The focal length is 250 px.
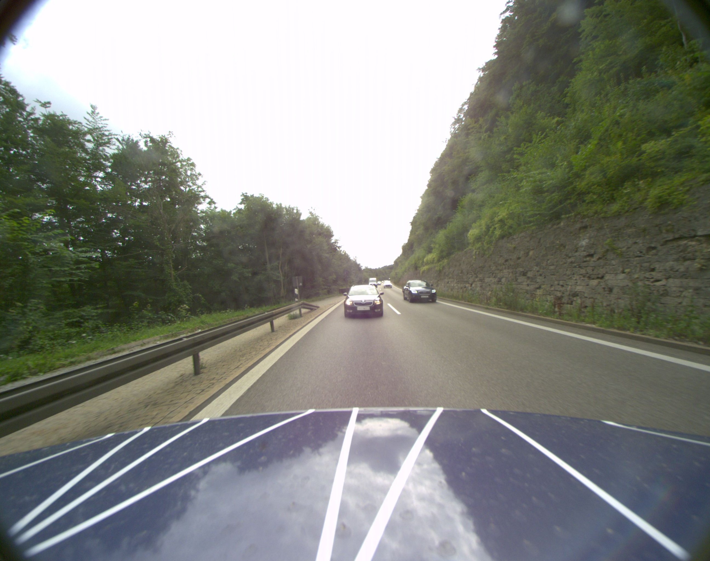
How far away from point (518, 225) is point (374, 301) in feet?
29.7

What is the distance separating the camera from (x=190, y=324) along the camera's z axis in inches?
565

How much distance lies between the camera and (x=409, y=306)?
624 inches

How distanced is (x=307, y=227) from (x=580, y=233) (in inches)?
923

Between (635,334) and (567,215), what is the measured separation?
5.95m

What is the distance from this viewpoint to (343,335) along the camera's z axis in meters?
7.84

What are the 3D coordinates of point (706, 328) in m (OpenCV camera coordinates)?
(7.33, 0.93, 5.23)

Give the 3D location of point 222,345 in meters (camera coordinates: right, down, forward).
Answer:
(-2.84, 1.31, 5.29)

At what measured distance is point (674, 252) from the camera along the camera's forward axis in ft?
20.4

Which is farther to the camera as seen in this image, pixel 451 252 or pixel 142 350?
pixel 451 252

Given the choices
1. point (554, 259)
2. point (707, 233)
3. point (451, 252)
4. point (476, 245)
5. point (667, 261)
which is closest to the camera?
point (707, 233)

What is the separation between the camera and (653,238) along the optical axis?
6.72 m

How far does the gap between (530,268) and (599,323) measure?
4854mm

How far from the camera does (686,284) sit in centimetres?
575

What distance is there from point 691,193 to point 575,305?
3.97 m

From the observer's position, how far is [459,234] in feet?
77.6

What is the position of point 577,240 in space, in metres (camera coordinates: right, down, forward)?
(8.13, -1.57, 9.15)

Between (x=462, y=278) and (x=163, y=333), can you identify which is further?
(x=462, y=278)

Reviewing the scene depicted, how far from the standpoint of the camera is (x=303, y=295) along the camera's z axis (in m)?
35.9

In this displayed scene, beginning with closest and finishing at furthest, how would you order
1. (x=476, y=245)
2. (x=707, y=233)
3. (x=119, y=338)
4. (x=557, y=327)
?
(x=707, y=233), (x=557, y=327), (x=119, y=338), (x=476, y=245)

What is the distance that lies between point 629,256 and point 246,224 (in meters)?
25.9

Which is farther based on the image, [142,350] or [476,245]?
[476,245]

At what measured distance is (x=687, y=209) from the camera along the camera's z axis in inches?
241
